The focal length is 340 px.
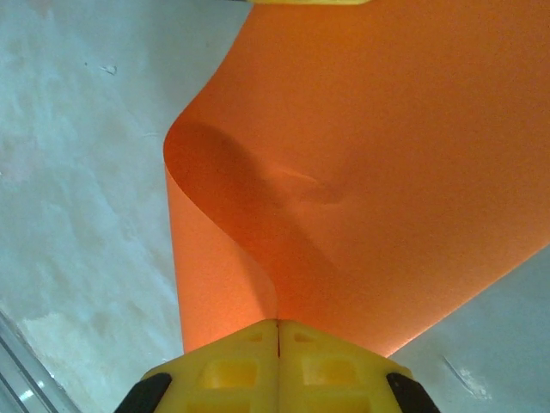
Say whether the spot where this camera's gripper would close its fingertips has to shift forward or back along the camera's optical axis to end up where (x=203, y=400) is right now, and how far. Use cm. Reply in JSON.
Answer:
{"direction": "back", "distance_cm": 3.6}

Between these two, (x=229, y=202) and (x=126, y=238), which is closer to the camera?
(x=229, y=202)

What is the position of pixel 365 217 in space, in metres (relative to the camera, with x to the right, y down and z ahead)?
(0.025, 0.002, 0.093)

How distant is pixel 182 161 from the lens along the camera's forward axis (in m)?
0.12

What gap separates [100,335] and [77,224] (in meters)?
0.06

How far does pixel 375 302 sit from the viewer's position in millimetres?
95

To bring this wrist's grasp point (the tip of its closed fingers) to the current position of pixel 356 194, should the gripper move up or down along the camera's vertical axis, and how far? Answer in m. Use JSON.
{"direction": "up", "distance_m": 0.040}

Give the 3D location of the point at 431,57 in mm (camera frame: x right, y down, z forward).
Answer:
(37, -36, 80)

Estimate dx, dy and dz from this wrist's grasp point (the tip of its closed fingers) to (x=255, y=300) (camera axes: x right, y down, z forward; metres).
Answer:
(-0.007, -0.005, 0.019)

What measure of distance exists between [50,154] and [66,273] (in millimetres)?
60

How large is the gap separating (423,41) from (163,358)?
149 mm

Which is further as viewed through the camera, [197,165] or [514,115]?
[197,165]

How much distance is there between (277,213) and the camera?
0.10 m

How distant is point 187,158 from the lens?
11.7 cm

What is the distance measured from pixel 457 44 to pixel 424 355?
0.263 ft

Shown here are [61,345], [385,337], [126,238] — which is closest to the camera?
[385,337]

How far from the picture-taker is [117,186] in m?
0.14

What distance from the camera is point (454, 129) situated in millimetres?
80

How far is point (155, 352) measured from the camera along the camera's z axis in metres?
0.15

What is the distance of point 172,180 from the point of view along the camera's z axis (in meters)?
0.12

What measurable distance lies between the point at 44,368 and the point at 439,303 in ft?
0.73

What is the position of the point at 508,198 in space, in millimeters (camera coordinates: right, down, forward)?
(54, -3, 77)

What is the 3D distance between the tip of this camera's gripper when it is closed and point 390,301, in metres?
0.03

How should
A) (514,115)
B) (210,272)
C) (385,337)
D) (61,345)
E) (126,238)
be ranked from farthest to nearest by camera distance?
(61,345), (126,238), (210,272), (385,337), (514,115)

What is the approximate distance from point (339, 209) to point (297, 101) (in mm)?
33

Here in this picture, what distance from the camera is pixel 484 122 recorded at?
0.08m
